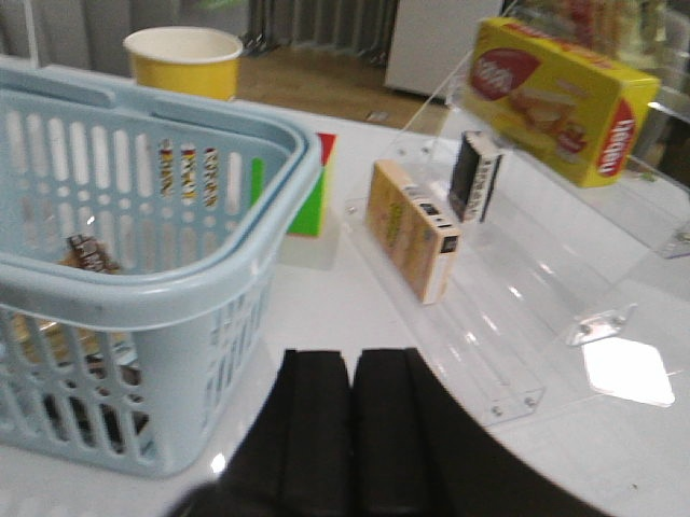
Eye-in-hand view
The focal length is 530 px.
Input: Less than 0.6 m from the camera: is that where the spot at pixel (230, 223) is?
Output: Yes.
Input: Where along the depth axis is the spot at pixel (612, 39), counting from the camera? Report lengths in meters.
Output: Roughly 0.44 m.
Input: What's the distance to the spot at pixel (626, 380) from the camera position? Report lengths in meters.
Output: Roughly 0.47 m.
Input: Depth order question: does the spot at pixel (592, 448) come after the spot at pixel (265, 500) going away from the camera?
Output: Yes.
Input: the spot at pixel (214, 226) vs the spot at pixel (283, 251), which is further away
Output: The spot at pixel (283, 251).
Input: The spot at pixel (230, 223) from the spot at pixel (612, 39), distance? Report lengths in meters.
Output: Roughly 0.35 m.
